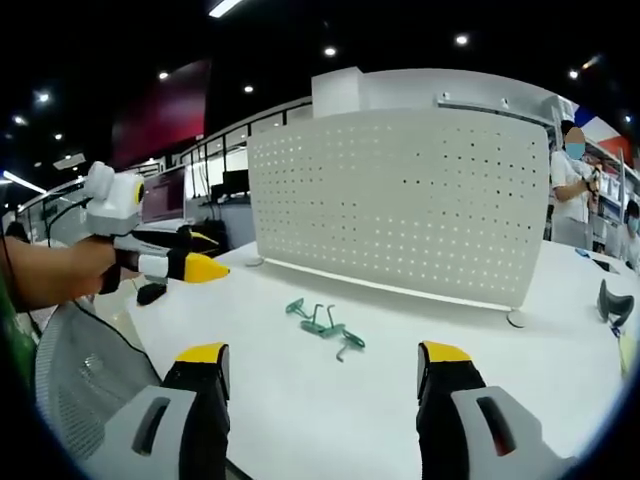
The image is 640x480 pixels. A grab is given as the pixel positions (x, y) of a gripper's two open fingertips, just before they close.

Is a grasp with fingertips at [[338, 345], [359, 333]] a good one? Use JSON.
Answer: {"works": true}

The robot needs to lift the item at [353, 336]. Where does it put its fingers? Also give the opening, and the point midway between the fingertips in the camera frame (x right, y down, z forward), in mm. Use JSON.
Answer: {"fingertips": [[343, 348], [360, 334]], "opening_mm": 40, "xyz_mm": [44, 143, 300]}

